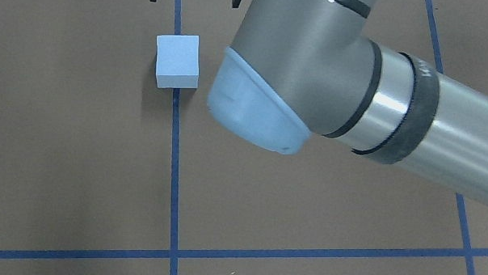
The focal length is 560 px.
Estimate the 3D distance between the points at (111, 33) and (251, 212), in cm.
33.5
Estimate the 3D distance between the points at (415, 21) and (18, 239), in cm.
66.9
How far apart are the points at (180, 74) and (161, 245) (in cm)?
23.3
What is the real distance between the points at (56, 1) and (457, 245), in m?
0.68
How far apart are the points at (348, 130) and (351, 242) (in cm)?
45.1
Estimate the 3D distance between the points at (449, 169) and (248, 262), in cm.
42.7
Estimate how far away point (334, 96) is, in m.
0.36
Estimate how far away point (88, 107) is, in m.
0.83
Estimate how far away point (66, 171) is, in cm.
79.4
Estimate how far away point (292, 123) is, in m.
0.36
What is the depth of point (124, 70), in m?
0.85
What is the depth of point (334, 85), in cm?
36.1
